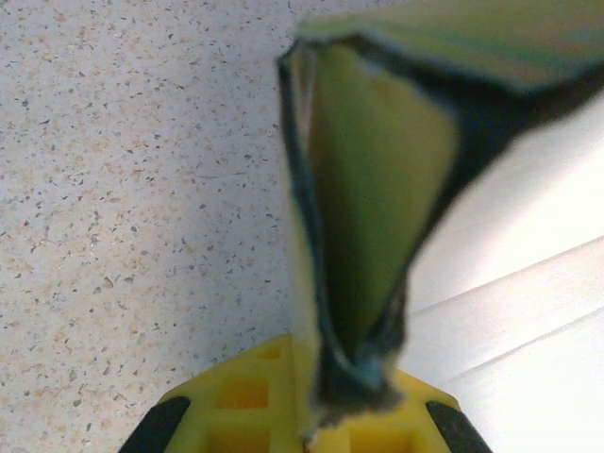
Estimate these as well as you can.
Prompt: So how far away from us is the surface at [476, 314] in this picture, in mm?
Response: Maybe 169 millimetres.

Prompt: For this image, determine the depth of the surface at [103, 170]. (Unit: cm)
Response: 19.5 centimetres or so.

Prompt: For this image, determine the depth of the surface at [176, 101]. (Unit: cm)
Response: Maybe 21.6 centimetres.

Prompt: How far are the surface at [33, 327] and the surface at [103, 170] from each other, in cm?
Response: They're about 8.3 centimetres apart.

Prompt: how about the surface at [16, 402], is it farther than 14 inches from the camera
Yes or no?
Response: no

